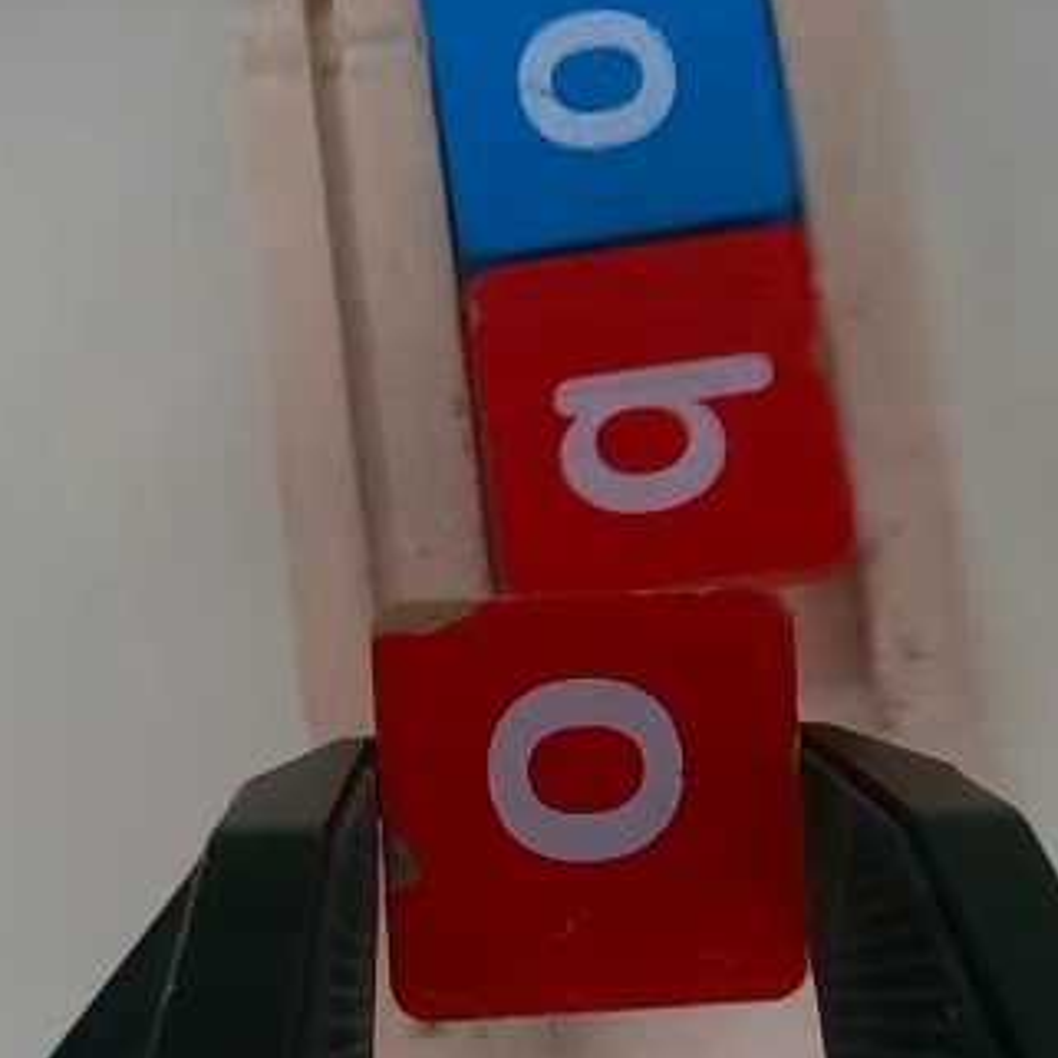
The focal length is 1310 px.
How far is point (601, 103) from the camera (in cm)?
11.8
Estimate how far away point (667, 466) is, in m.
0.11
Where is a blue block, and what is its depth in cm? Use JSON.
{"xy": [558, 24], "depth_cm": 12.0}
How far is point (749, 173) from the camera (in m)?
0.12
